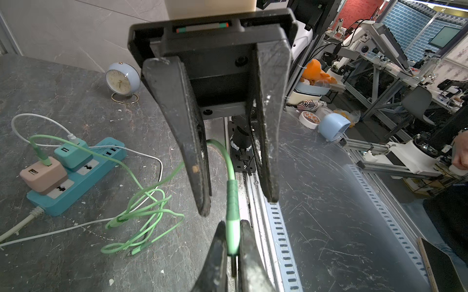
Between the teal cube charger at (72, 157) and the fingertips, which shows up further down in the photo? The fingertips
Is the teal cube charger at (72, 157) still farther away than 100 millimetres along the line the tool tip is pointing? Yep
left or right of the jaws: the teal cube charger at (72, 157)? Left
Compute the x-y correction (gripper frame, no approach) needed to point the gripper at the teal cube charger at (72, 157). 290 millimetres to the left; 72 millimetres down
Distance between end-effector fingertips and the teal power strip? 350 millimetres
